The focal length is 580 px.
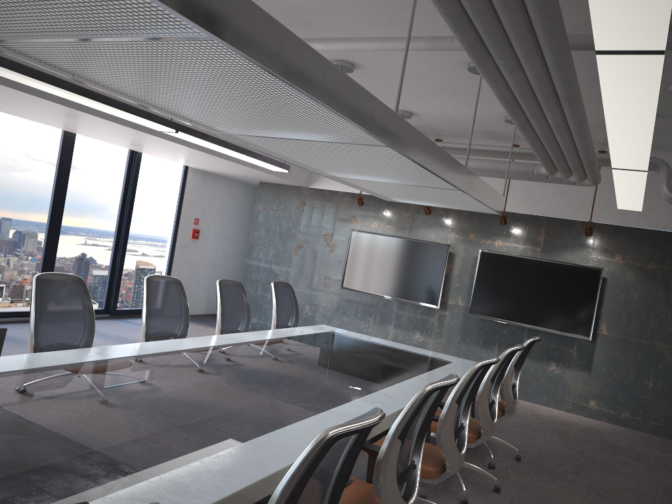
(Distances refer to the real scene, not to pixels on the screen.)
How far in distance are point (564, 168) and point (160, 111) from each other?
13.3 ft

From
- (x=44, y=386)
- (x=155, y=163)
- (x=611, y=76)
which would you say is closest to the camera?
(x=611, y=76)

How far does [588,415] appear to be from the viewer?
24.9 ft

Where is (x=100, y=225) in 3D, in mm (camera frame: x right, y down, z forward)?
(-3435, -388, 8496)

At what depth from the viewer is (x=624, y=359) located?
7.44 metres

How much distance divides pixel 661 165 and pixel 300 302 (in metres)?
5.58

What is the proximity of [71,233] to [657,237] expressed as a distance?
7.78 m

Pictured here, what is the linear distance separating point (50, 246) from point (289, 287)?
11.7 feet

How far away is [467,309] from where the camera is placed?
8.38 m

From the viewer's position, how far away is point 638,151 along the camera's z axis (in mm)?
3158

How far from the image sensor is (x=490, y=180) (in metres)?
8.35

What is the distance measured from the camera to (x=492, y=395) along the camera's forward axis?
15.1 ft

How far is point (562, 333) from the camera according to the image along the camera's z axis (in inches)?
302

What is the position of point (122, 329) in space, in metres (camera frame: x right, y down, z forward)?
(-3.01, 1.08, 8.19)

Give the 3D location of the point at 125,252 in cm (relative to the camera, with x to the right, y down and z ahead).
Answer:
(-322, 2, 890)

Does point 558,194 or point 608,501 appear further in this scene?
point 558,194

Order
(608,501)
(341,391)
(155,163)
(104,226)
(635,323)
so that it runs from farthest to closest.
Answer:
(155,163), (104,226), (635,323), (608,501), (341,391)

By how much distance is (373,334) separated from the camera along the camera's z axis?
9009 millimetres

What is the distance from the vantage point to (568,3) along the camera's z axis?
11.6ft

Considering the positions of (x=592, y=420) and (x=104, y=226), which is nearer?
(x=592, y=420)

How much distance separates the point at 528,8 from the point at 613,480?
4.49 m

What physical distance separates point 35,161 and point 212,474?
657 cm

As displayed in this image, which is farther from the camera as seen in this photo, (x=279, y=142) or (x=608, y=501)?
(x=608, y=501)
